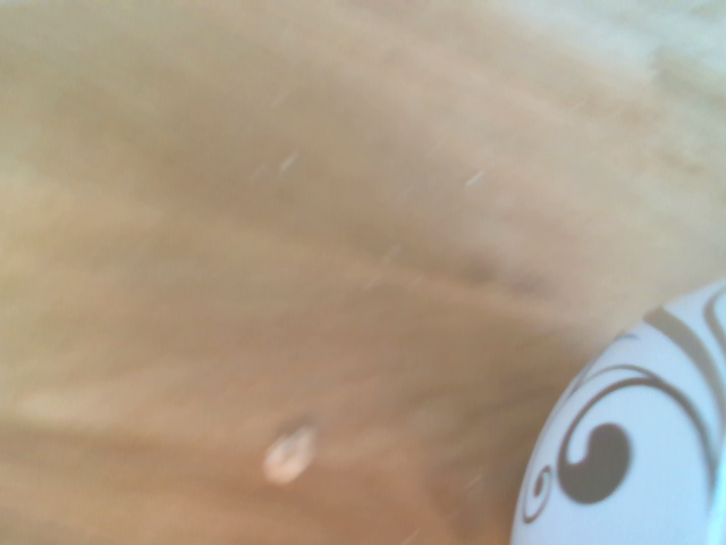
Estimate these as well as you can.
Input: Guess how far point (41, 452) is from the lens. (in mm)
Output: 130 mm
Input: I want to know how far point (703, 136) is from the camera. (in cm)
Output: 23.0 cm
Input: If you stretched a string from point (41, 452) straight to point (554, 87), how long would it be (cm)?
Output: 16.7 cm
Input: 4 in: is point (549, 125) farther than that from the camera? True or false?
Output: True
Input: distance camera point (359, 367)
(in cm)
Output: 16.1 cm
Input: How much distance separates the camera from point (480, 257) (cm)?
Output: 18.2 cm
